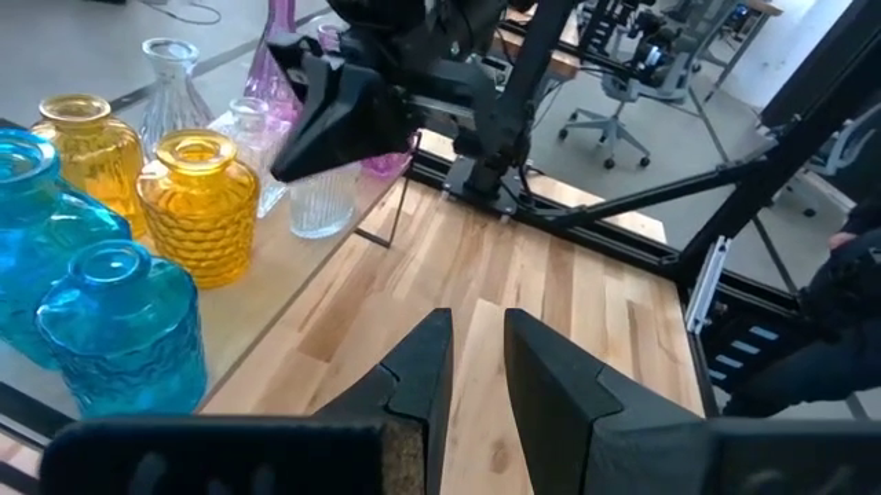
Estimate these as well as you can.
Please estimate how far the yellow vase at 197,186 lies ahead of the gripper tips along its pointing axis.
16.9 centimetres

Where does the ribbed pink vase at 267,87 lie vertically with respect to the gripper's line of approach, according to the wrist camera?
5.8 centimetres up

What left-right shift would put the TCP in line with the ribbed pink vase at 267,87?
18.9 centimetres left

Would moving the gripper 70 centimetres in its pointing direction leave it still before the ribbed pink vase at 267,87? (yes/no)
no

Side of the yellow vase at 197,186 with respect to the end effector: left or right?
left

